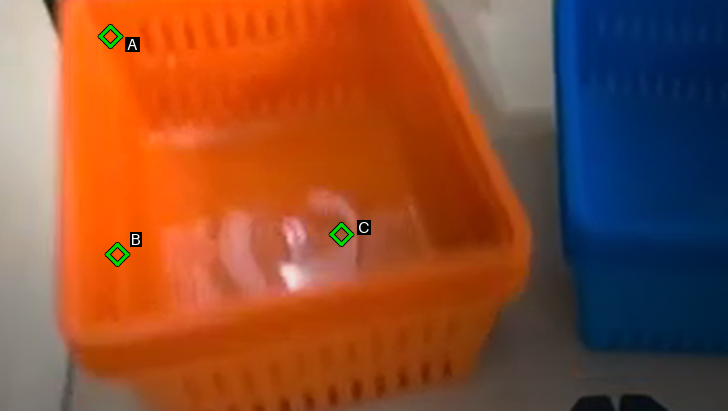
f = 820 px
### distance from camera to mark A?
310 mm.

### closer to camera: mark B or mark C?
Mark B.

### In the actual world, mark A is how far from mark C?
101 mm.

